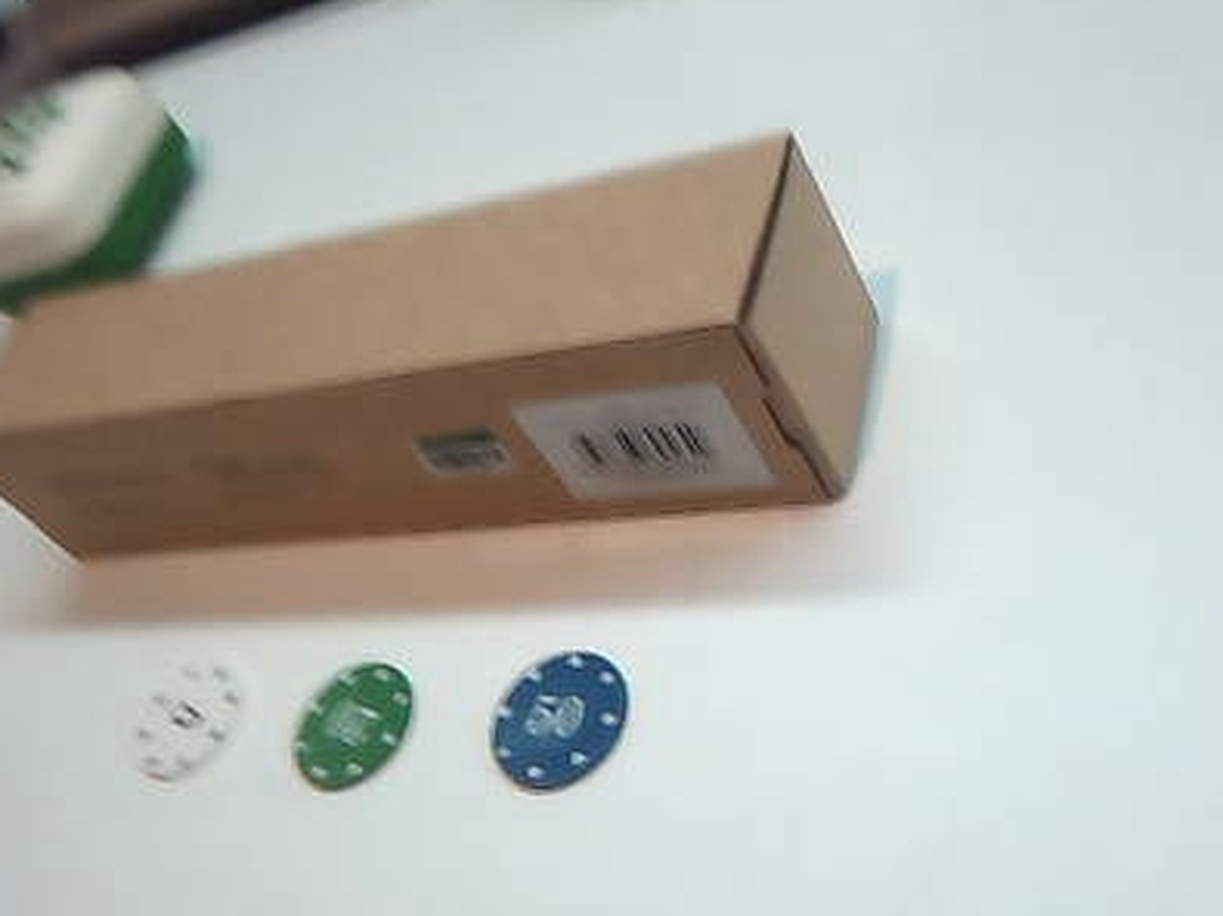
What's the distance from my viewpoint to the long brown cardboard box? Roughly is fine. 0.33 m
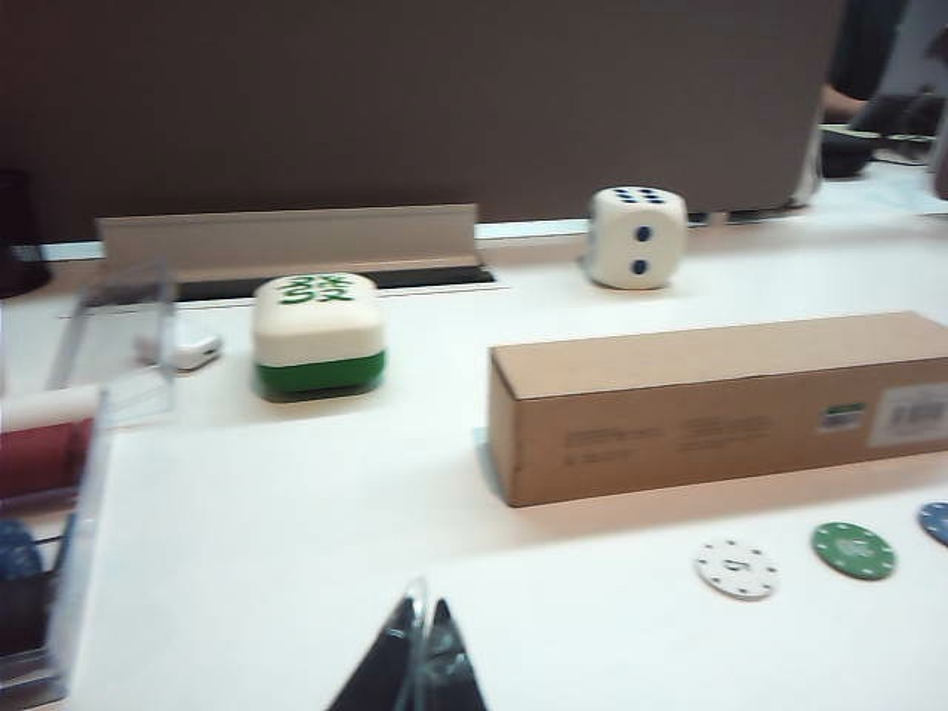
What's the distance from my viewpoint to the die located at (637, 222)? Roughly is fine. 0.62 m
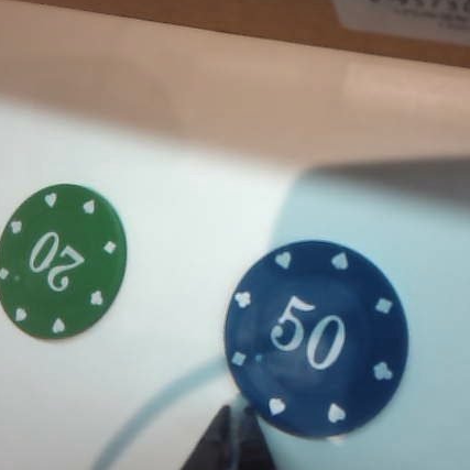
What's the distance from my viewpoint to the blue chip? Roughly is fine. 0.10 m
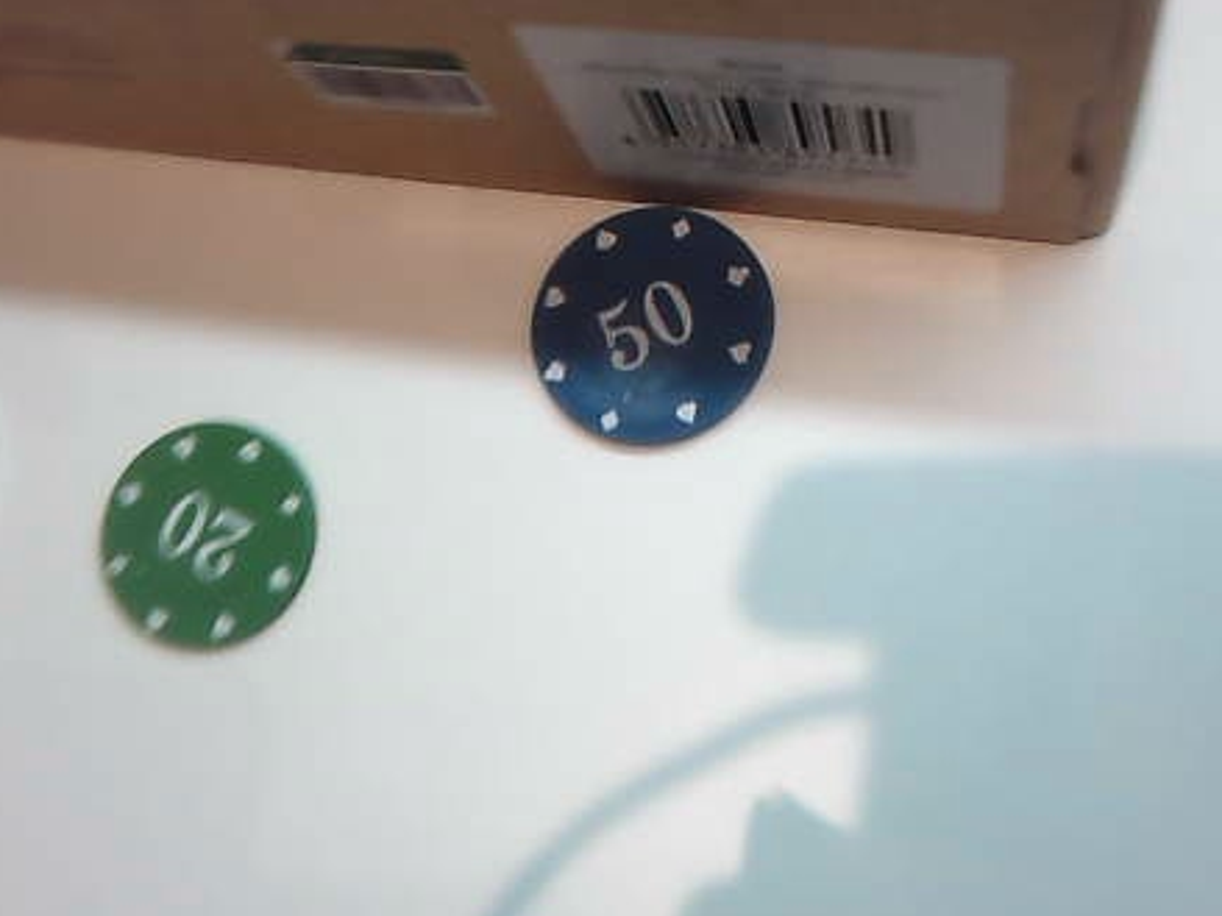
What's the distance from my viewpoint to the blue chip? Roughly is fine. 0.20 m
